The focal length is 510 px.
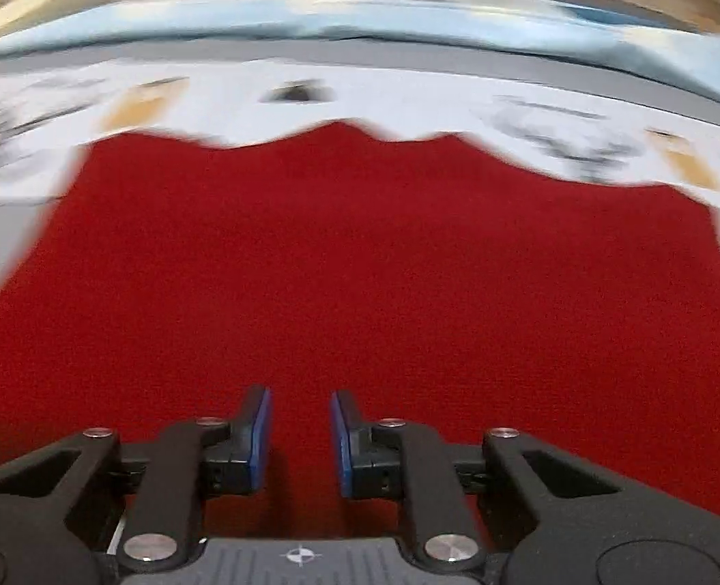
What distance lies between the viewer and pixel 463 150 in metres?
0.406

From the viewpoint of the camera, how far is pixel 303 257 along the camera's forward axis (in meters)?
0.306

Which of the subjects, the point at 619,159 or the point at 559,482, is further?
the point at 619,159

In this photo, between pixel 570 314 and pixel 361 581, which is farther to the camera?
pixel 570 314

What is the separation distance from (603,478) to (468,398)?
16.3cm

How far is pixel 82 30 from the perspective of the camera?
65.3 centimetres

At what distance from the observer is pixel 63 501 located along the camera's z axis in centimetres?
6.1

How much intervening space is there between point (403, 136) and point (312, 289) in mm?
237

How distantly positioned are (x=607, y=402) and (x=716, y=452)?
3.15 inches

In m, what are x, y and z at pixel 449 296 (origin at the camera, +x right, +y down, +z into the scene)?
(0.052, 0.002, 0.294)

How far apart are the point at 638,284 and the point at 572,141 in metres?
0.227

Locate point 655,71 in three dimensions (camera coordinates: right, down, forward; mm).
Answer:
(481, -344, 661)

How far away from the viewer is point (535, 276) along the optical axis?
31.0 cm

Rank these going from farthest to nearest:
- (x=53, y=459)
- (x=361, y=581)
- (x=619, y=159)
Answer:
(x=619, y=159) > (x=53, y=459) > (x=361, y=581)

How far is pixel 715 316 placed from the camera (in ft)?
0.978

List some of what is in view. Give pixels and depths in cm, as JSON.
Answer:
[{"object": "red garment", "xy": [362, 286], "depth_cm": 29.3}]

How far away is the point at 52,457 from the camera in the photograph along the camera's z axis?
75 mm

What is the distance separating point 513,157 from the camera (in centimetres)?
45.0
